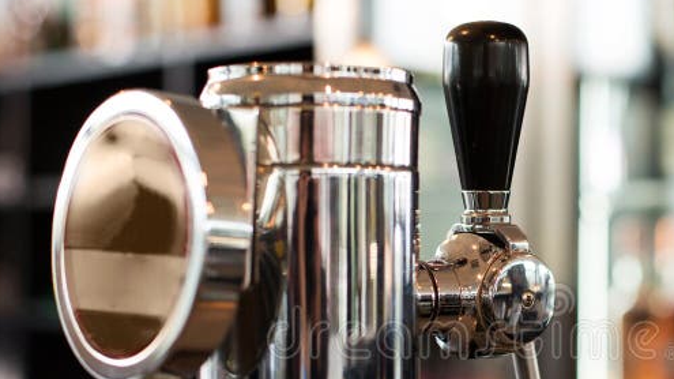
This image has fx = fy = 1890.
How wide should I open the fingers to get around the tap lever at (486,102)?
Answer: 4.3cm
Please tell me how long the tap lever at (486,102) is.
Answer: 10.2cm
